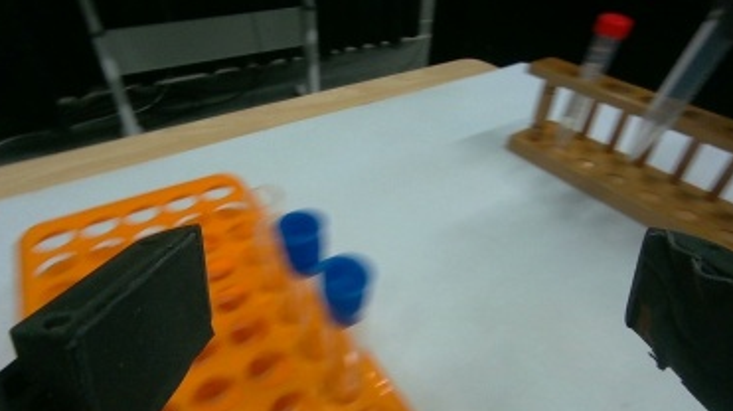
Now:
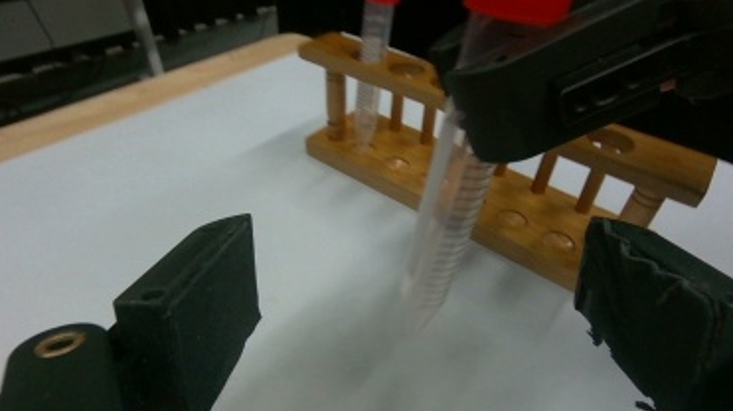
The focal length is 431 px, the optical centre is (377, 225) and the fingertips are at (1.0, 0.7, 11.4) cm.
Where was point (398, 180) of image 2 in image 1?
[587, 175]
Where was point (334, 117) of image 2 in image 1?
[539, 121]
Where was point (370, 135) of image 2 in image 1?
[567, 138]
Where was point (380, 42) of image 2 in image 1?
[598, 67]
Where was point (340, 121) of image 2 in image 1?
[542, 125]
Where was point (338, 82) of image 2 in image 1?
[549, 94]
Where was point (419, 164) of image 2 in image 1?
[605, 166]
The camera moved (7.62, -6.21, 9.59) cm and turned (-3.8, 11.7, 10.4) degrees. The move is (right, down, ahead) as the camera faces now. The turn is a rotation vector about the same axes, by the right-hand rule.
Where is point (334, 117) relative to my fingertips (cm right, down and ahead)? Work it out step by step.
In image 1: (539, 121)
Lens distortion: small
With the camera's turn undone = (539, 121) rotated by (3.8, -11.7, -10.4) degrees = (424, 77)
Disparity in x = 424 - 334 = 90 px
Pixels from centre = 424 - 377 = 47 px
Depth = (focal length × move right - pixels from centre × move ahead) / disparity = (431 × 7.62 - 47 × 9.59) / 90 = (3284.22 - 450.73) / 90 = 2833.49 / 90 = 31.5 cm
Right of the camera = (x - centre x) × depth / focal length = (334 - 377) × 31.5 / 431 = -3.1 cm
Down from the camera = (y - centre y) × depth / focal length = (117 - 225) × 31.5 / 431 = -7.9 cm
From the fingertips = (right, down, depth) - fingertips = (-3.1, -7.9, 31.5) - (1.0, 0.7, 11.4) = (-4.1, -8.6, 20.1) cm
Would closing now pinch that exact spot? no
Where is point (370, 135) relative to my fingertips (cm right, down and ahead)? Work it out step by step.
In image 1: (567, 138)
Lens distortion: small
With the camera's turn undone = (567, 138) rotated by (3.8, -11.7, -10.4) degrees = (452, 90)
Disparity in x = 452 - 370 = 82 px
Pixels from centre = 452 - 377 = 75 px
Depth = (focal length × move right - pixels from centre × move ahead) / disparity = (431 × 7.62 - 75 × 9.59) / 82 = (3284.22 - 719.25) / 82 = 2564.97 / 82 = 31.3 cm
Right of the camera = (x - centre x) × depth / focal length = (370 - 377) × 31.3 / 431 = -0.5 cm
Down from the camera = (y - centre y) × depth / focal length = (135 - 225) × 31.3 / 431 = -6.5 cm
From the fingertips = (right, down, depth) - fingertips = (-0.5, -6.5, 31.3) - (1.0, 0.7, 11.4) = (-1.5, -7.2, 19.9) cm
Would closing now pinch that exact spot? no
